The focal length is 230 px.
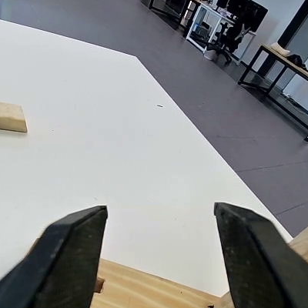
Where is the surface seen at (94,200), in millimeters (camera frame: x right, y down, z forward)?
(-66, 52, 259)

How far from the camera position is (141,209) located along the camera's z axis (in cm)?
27.0

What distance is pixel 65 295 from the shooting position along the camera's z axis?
62 mm

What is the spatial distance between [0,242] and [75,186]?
90 millimetres

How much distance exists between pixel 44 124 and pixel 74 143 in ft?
0.16

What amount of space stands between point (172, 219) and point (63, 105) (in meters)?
0.25

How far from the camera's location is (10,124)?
299mm

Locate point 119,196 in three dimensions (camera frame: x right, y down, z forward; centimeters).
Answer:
(-4.2, 5.1, 27.5)

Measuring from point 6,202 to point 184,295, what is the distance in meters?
0.19

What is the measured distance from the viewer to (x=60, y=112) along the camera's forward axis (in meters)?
0.36

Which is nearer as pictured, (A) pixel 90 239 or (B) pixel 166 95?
(A) pixel 90 239

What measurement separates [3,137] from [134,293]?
230 millimetres

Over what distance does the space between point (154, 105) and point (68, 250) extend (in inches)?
17.53

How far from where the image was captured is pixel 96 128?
36.6 centimetres

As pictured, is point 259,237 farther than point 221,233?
No

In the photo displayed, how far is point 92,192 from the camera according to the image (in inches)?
10.53

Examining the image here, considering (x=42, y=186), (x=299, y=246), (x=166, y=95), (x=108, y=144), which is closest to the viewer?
(x=299, y=246)

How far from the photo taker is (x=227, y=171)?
402mm

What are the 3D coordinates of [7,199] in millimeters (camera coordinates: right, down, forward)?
(-139, 44, 228)

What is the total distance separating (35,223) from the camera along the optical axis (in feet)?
0.71

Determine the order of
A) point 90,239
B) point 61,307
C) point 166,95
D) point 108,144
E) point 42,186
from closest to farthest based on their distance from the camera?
point 61,307 → point 90,239 → point 42,186 → point 108,144 → point 166,95

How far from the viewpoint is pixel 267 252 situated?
5.7 centimetres

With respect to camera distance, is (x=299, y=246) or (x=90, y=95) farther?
(x=90, y=95)
